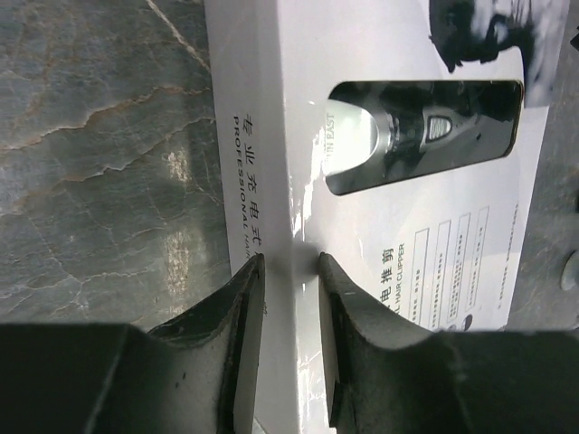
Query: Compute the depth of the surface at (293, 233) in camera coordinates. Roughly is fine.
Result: Approximately 14 centimetres.
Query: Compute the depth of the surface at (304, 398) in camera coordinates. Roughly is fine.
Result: Approximately 16 centimetres.
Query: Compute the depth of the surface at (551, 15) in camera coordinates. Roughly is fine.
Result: Approximately 20 centimetres.
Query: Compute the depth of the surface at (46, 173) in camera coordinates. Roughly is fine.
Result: Approximately 14 centimetres.
